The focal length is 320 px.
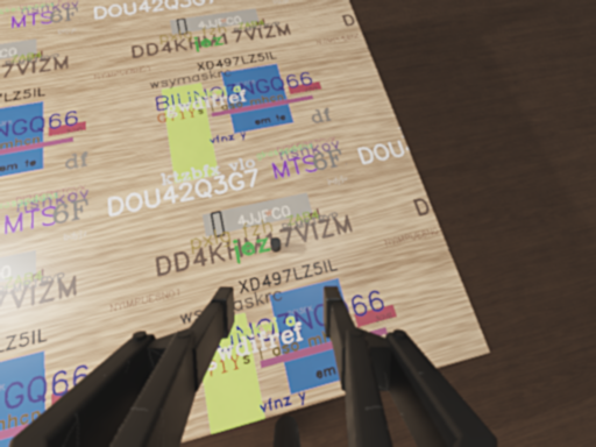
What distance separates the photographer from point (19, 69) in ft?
1.79

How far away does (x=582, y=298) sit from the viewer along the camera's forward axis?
1397 millimetres

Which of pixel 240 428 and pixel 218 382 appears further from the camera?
pixel 240 428

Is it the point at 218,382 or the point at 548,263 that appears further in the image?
the point at 548,263

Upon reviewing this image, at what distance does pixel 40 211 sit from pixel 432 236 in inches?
23.11

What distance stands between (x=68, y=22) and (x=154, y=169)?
13.99 inches

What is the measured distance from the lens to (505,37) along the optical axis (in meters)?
1.87

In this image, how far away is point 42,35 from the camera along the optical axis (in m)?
0.57

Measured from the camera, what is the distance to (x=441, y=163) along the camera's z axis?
158.0cm

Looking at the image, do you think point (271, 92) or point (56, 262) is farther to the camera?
point (271, 92)

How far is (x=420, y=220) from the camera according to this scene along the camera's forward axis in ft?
1.61

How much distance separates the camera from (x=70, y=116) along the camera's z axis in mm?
520

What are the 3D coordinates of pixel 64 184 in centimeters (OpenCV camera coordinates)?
(-35.6, -5.9, 48.2)

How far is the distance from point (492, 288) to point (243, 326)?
1349 mm

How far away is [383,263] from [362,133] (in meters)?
0.22

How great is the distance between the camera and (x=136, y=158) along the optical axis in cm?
50.1

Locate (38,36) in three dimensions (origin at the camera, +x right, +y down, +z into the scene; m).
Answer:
(-0.465, -0.335, 0.568)
